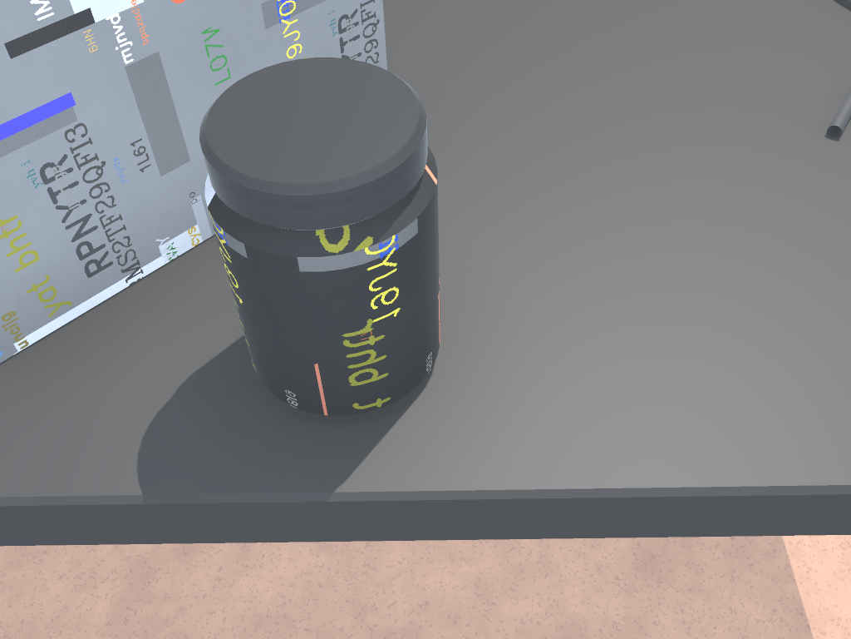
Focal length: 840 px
Q1. Where along the depth axis is the jar at (327, 230), counting from the camera?
A1. 212mm

Q2. Where along the depth axis is pixel (178, 292), counting from the camera?
A2. 310mm

Q3. Where along the depth axis is pixel (241, 308), counting from the camera?
A3. 247mm

Q4. Where along the depth axis is pixel (351, 17), counting from the camera?
A4. 320mm

Q5. Where along the depth axis is pixel (593, 176), counting from the camera?
A5. 348mm

Q6. Where along the depth axis is pixel (167, 289), counting from the camera?
A6. 311mm

Q7. please estimate depth for pixel (238, 132)
A7. 215mm

Q8. Give me the range from the camera to pixel (71, 258).
A8. 287mm

